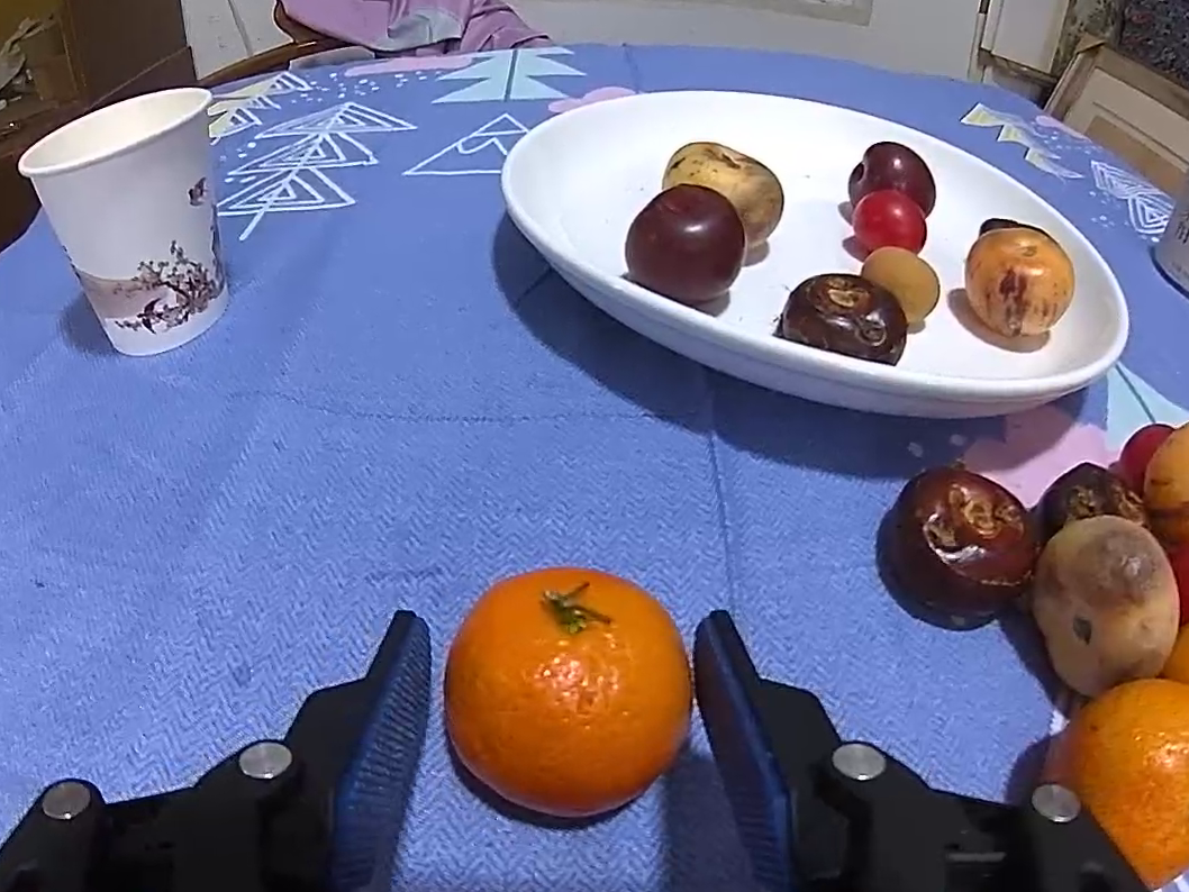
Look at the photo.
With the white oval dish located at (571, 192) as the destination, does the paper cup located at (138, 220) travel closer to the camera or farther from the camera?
farther
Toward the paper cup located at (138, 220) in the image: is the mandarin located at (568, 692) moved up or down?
up
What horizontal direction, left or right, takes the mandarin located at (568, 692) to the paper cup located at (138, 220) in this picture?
left
